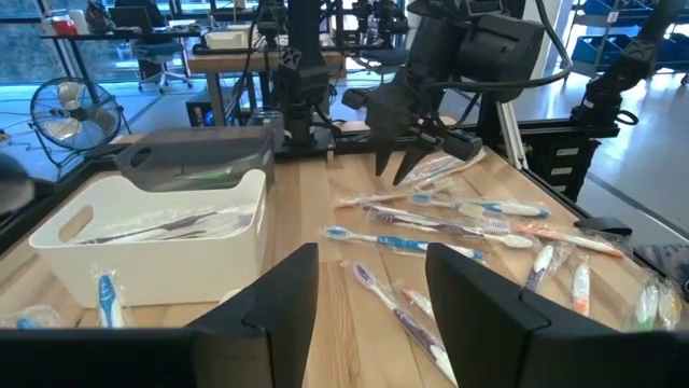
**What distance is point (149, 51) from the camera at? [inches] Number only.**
141.8

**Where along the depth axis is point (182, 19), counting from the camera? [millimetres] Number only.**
3513

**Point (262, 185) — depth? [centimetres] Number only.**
38.3

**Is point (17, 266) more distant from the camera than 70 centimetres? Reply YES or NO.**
NO.

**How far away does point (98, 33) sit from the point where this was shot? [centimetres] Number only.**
337.8

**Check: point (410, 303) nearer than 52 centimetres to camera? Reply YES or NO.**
YES.

